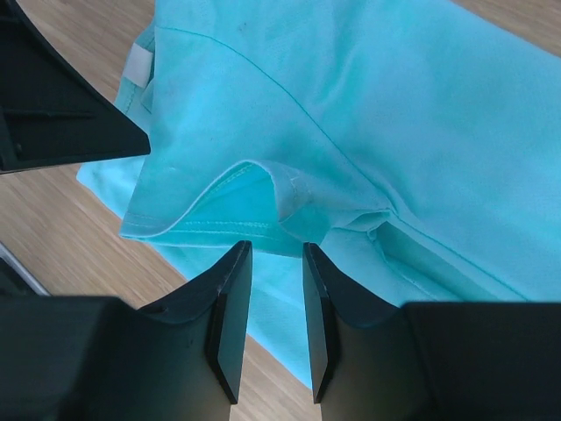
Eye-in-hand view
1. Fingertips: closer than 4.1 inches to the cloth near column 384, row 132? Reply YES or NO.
YES.
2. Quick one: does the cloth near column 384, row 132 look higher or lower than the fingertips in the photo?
Higher.
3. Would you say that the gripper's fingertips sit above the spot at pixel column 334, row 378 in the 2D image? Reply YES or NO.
YES.
